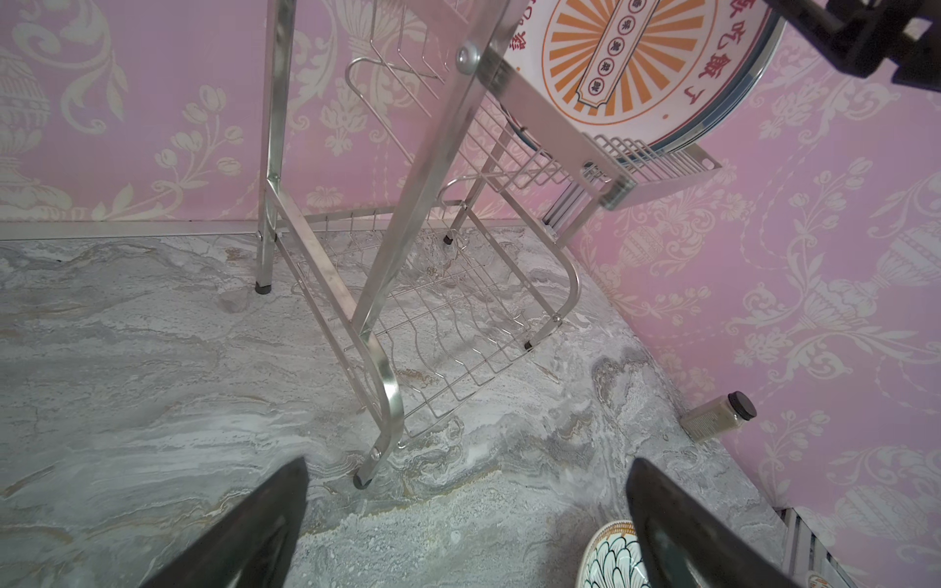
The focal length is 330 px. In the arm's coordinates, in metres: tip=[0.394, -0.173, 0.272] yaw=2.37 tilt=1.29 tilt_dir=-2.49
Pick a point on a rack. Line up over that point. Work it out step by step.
Rack: at (429, 309)
Where the gripper would land: (309, 586)
Error right in the picture ≈ 0.075 m
Error up in the picture ≈ 0.294 m
Picture right, in the arm's axes = (cos(yaw), sin(yaw)) = (cos(2.37), sin(2.37)) = (-0.717, 0.697)
Picture up, in the arm's axes = (-sin(yaw), cos(yaw)) = (-0.697, -0.717)
Move = error right · picture right + error up · picture up = 0.075 · (-0.717, 0.697) + 0.294 · (-0.697, -0.717) = (-0.259, -0.159) m
New position = tip + move = (0.394, -0.173) + (-0.259, -0.159) = (0.135, -0.332) m
Length of the move = √((-0.259)² + (-0.159)²) = 0.304 m
Lined up before the move (within 0.02 m)? 0.304 ≥ 0.02, so no
